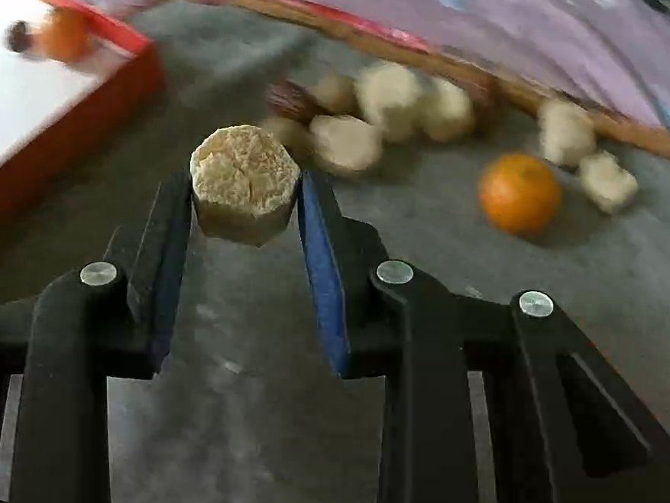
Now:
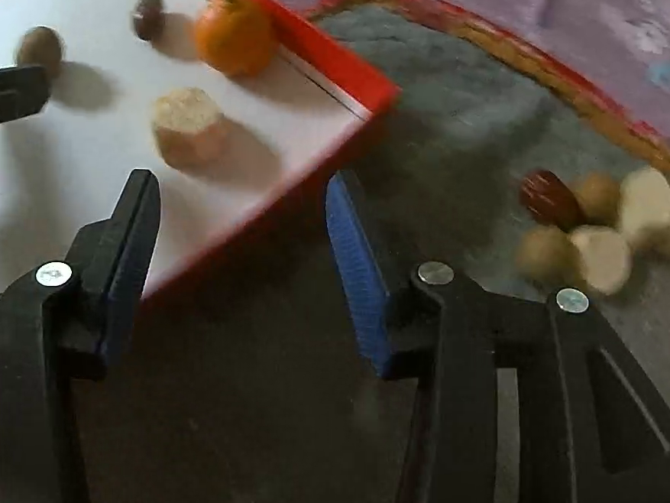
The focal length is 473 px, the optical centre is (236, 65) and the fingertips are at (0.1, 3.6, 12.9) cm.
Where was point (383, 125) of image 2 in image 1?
[162, 75]
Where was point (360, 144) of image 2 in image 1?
[124, 85]
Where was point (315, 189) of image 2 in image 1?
[84, 119]
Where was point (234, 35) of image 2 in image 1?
[58, 34]
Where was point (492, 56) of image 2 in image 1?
[262, 14]
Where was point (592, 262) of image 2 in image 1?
[334, 144]
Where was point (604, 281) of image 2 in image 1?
[347, 159]
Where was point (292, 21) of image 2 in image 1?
[96, 16]
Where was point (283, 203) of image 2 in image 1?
[52, 130]
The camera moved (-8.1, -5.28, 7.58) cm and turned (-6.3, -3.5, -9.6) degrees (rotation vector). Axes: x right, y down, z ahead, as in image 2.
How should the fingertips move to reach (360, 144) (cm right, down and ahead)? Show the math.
Same point in image 1: (124, 85)
Lens distortion: small
Without the rotation = (124, 85) rotated by (6.3, 3.5, 9.6) degrees = (156, 17)
Parallax in x = 156 - 360 = -204 px
Pixels from centre = 156 - 236 = -80 px
Depth = (focal length * move right - pixels from centre * move ahead) / parallax = (473 * (-8.1) - (-80) * 7.58) / (-204) = (-3831.3 - (-606.4)) / (-204) = -3224.9 / (-204) = 15.8 cm
Right of the camera ≈ 4.3 cm
Down from the camera ≈ 2.7 cm
Offset = (right, down, depth) - fingertips = (4.3, 2.7, 15.8) - (0.1, 3.6, 12.9) = (4.2, -0.9, 2.9) cm
Between the fingers? no
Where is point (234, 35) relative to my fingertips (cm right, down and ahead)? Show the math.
Same point in image 1: (58, 34)
Lens distortion: too large to triangulate
Estimated depth ≈ 19.2 cm
Right of the camera = (x - centre x) * depth / focal length = (234 - 236) * 19.2 / 473 = -0.1 cm
Down from the camera = (y - centre y) * depth / focal length = (35 - 65) * 19.2 / 473 = -1.2 cm
Offset = (right, down, depth) - fingertips = (-0.1, -1.2, 19.2) - (0.1, 3.6, 12.9) = (-0.2, -4.8, 6.3) cm
Between the fingers? no
